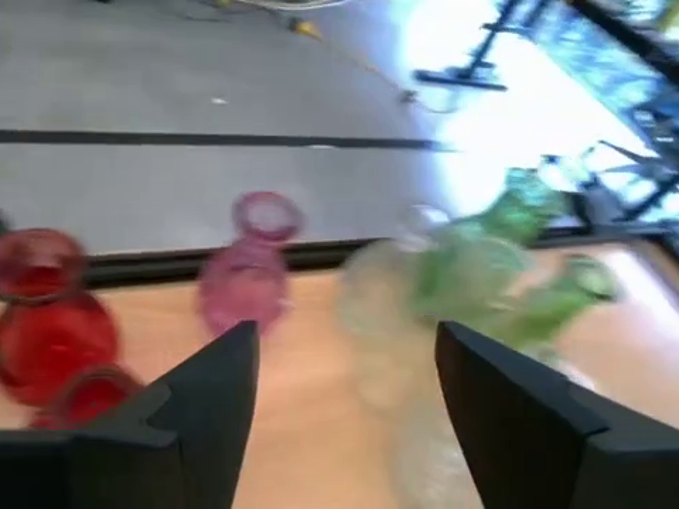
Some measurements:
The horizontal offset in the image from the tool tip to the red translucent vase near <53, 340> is 13.9 centimetres to the left.
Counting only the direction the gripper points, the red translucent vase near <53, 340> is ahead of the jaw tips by 10.7 centimetres.
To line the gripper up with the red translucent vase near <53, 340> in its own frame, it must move 6.3 centimetres down.
